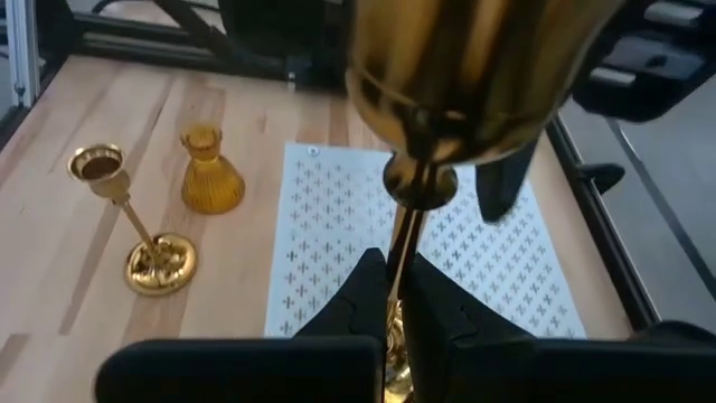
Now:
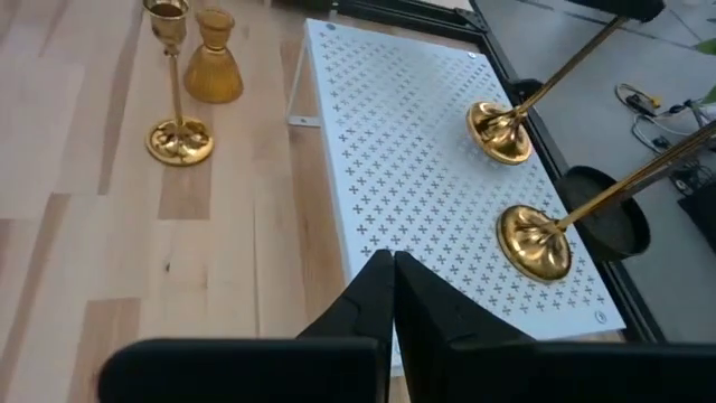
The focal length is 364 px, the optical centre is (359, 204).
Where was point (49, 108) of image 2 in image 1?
[42, 228]
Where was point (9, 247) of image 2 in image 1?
out of view
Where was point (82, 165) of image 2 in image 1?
[54, 296]
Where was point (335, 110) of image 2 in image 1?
[286, 281]
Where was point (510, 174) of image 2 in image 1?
hidden
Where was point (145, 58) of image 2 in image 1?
[150, 164]
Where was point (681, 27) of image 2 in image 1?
out of view
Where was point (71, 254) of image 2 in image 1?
out of view
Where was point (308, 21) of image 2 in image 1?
[285, 147]
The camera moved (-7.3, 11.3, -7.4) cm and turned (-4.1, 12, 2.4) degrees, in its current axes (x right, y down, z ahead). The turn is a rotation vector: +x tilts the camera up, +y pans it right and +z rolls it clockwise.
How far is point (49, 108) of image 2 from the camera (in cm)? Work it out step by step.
In image 1: (42, 228)
Lens distortion: small
With the camera's turn undone = (42, 228) rotated by (4.1, -12, -2.4) degrees = (-122, 223)
Parallax in x = -122 - 49 = -171 px
Pixels from centre = -122 - 359 = -481 px
Depth = (focal length · move right - pixels from centre · move ahead) / parallax = (364 · (-7.3) - (-481) · (-7.4)) / (-171) = (-2657.2 - 3559.4) / (-171) = -6216.6 / (-171) = 36.4 cm
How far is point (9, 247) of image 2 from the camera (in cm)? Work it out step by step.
In image 1: out of view, so can't triangulate
Depth by eye ≈ 28.9 cm
